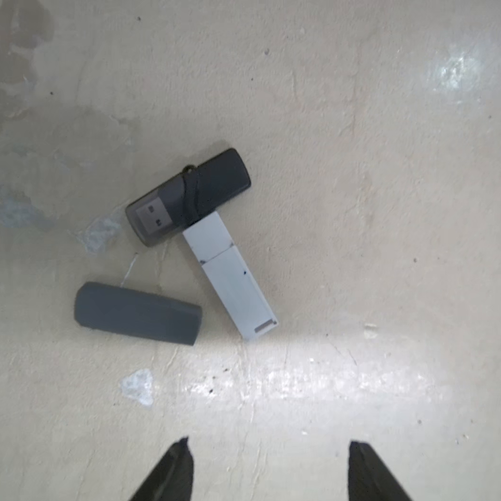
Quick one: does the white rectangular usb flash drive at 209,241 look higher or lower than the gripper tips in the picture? higher
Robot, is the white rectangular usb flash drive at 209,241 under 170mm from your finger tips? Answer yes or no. yes
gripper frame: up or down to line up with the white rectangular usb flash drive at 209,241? up
